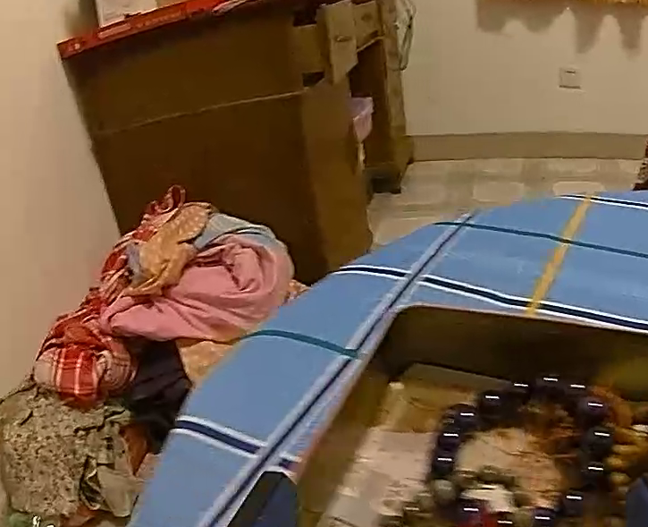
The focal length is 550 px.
In terms of distance from the camera, does the spot at pixel (360,45) exceed the spot at pixel (502,75)? Return a boolean.
Answer: false
Depth estimate for the spot at pixel (192,199), please. In m, please.
Answer: around 1.30 m
From where the camera is, is the spot at pixel (521,410) the more distant one compared to the spot at pixel (331,53)? Return a boolean.
Answer: false
depth from camera for the spot at pixel (588,121)
In m, please.
Answer: around 2.04 m
